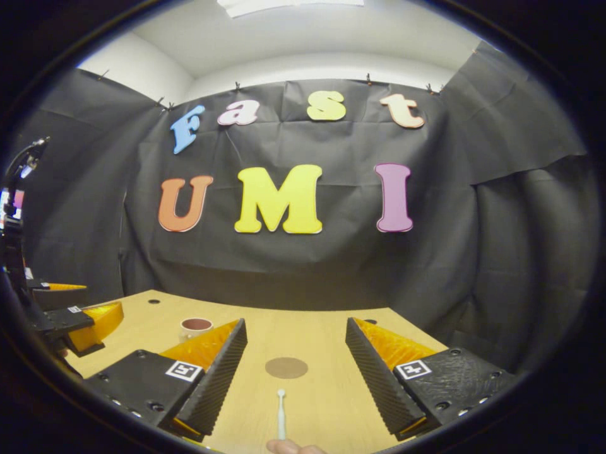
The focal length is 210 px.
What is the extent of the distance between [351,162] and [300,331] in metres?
0.770

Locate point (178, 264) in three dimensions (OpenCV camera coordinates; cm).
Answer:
(-57.7, 19.5, 79.9)

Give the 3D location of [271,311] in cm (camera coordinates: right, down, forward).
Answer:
(-12.7, 38.6, 74.4)

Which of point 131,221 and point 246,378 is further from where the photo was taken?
point 131,221

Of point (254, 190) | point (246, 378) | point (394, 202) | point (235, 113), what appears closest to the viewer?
point (246, 378)

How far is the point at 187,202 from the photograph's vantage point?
0.862m

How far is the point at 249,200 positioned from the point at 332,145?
468 millimetres

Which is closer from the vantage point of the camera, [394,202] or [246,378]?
[246,378]

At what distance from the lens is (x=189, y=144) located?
93.8 cm

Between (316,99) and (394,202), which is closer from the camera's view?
(394,202)

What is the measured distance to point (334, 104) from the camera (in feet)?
2.961

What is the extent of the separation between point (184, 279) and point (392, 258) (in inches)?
36.23

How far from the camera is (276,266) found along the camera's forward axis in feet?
2.537

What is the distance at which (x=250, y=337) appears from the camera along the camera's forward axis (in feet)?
1.656

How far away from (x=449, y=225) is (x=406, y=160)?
1.219ft

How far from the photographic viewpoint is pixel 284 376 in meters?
0.320

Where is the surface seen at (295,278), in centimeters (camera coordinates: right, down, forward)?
(-2.8, 22.8, 76.7)

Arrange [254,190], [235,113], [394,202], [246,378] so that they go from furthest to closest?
[235,113]
[254,190]
[394,202]
[246,378]

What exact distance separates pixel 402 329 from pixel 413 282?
255 mm

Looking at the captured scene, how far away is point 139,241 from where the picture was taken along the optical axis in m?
0.826

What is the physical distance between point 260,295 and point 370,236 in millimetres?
516

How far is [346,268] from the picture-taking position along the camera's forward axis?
0.755m

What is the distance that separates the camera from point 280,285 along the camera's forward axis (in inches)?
30.31
